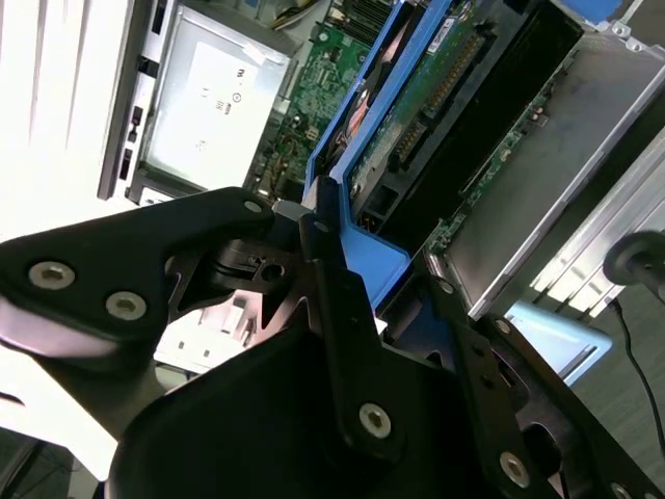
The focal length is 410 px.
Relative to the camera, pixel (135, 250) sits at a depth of 0.079 metres.
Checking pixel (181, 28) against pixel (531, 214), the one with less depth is pixel (181, 28).
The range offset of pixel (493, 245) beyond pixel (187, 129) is 0.098 metres.
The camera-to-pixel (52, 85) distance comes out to 0.443 metres.
